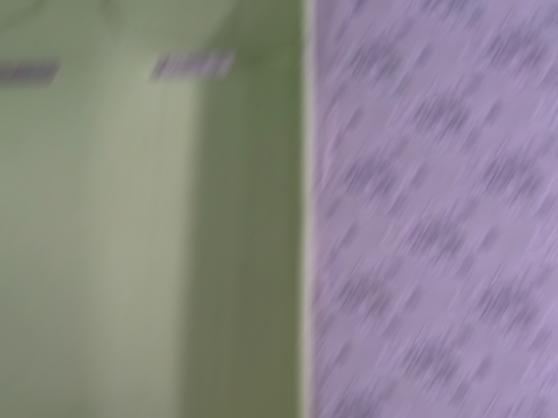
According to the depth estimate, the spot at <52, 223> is 13.3 cm from the camera.
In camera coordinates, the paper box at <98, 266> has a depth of 12.9 cm.
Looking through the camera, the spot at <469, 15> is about 49.3 cm away.
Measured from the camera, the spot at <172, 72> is 14.5 cm away.
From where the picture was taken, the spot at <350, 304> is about 50.0 cm away.
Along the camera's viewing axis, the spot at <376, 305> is 49.1 cm out.
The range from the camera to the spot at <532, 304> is 44.3 cm.
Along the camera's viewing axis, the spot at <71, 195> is 13.5 cm out.
